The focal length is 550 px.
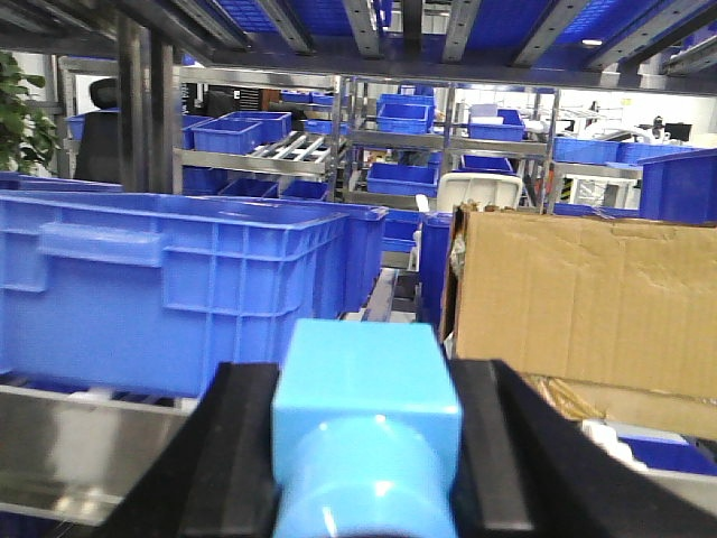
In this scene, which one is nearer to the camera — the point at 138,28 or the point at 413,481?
the point at 413,481

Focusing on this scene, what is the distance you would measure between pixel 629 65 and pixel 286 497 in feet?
4.216

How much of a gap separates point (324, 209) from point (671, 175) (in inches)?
21.90

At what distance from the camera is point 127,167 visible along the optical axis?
1.153 metres

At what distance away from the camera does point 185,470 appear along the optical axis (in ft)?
0.255

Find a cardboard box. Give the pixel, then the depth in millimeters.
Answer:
[582, 303], 524 millimeters

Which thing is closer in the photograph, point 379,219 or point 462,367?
point 462,367

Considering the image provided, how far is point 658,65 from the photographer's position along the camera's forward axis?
115.0cm

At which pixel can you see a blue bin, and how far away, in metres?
(168, 287), 0.460 metres

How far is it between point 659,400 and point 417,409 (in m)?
0.523

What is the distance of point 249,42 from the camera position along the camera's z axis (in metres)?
1.284

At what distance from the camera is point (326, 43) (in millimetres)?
1247

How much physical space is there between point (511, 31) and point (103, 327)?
90.3cm

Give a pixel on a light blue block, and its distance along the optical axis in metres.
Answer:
(369, 387), 0.090 metres

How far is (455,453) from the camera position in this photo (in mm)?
86

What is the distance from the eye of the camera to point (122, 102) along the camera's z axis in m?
1.128

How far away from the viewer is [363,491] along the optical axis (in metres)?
0.076

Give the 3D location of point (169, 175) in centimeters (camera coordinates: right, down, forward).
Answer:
(-40.5, -16.9, 122.2)

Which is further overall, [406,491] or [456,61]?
[456,61]

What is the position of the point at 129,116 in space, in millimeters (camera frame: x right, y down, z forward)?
(-474, -288, 1176)
